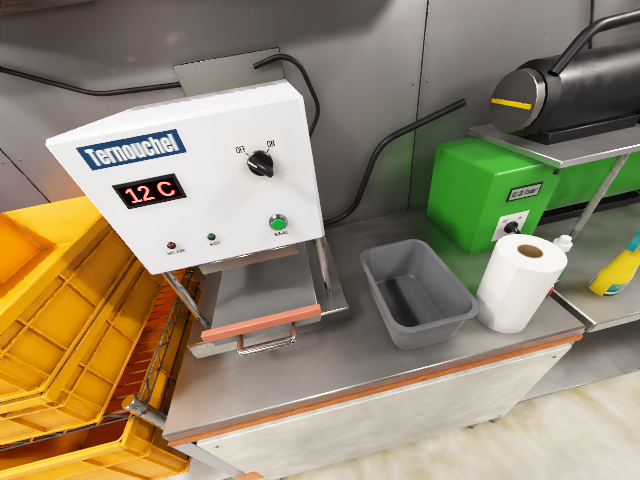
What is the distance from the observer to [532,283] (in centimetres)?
44.9

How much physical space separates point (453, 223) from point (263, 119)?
693 mm

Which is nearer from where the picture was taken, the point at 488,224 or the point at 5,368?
the point at 5,368

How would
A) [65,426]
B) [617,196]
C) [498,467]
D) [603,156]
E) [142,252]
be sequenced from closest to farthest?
[142,252]
[65,426]
[603,156]
[617,196]
[498,467]

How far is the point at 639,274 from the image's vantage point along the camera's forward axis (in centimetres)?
62.0

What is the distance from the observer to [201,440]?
0.518 metres

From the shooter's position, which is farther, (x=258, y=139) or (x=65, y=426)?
(x=65, y=426)

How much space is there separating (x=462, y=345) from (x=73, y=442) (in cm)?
111.5

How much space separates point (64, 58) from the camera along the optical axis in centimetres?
56.6

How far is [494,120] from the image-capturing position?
2.175 ft

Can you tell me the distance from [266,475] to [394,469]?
56.4 centimetres

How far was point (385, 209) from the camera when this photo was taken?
0.984 metres

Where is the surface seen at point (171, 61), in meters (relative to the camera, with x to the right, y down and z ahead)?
(-0.369, -0.444, 0.603)

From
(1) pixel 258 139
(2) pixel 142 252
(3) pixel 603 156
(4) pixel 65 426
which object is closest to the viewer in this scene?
(1) pixel 258 139

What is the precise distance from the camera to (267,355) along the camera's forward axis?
589mm

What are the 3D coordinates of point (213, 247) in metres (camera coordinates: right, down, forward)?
(-0.195, 0.014, 0.443)

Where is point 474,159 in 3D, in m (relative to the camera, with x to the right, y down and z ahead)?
(0.420, -0.219, 0.659)

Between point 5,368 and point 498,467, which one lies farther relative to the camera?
point 498,467

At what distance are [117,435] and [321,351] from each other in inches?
28.20

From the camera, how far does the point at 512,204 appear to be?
0.648m

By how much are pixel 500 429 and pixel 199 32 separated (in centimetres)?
175.3

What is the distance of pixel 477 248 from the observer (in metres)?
0.729

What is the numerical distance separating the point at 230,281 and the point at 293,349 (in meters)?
0.248
